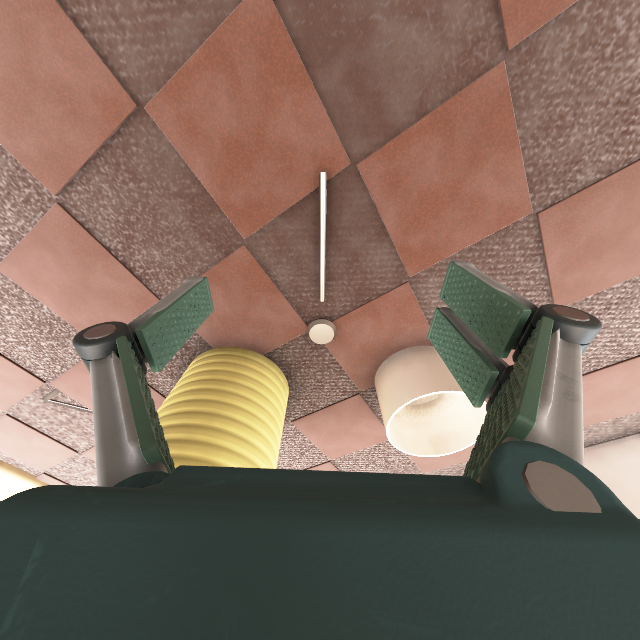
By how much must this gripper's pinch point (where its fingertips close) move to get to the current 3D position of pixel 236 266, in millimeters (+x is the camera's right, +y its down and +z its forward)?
(-109, -53, 141)

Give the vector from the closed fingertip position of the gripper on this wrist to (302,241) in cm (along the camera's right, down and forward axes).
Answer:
(-2.4, -8.1, 12.7)

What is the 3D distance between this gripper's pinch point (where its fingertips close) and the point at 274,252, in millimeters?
163

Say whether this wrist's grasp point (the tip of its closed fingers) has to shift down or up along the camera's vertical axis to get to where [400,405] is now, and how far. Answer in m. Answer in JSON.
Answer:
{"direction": "down", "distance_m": 0.123}

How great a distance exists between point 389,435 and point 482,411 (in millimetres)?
129

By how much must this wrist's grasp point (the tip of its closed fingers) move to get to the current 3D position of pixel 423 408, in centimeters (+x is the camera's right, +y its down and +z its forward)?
(17.7, 16.9, 25.6)

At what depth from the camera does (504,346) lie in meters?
0.113

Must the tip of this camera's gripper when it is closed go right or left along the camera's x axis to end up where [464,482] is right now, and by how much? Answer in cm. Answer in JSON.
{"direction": "right", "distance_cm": 2.5}

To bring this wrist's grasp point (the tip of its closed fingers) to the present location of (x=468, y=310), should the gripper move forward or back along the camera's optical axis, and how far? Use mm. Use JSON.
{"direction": "back", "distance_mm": 36}

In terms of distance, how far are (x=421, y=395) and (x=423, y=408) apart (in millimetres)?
155

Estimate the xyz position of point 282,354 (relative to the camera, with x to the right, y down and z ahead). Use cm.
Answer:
(-5.9, 5.5, 39.2)

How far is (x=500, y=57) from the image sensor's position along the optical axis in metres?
0.219

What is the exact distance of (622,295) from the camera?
13.06 inches

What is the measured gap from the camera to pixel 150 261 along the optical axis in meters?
0.318

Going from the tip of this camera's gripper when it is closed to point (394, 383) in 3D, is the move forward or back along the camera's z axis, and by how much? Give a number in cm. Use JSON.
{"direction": "forward", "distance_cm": 16.8}

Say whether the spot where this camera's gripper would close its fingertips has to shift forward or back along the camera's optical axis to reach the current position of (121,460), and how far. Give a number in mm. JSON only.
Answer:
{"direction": "back", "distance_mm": 107}

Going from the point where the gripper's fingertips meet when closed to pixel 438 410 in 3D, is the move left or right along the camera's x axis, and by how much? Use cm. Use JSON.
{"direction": "right", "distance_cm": 19.6}

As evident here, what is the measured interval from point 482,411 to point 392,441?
0.128 m

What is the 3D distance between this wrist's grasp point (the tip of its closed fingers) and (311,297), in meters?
0.167

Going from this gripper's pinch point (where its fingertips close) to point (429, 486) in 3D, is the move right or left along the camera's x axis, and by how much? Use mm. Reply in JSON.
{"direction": "right", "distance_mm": 17}
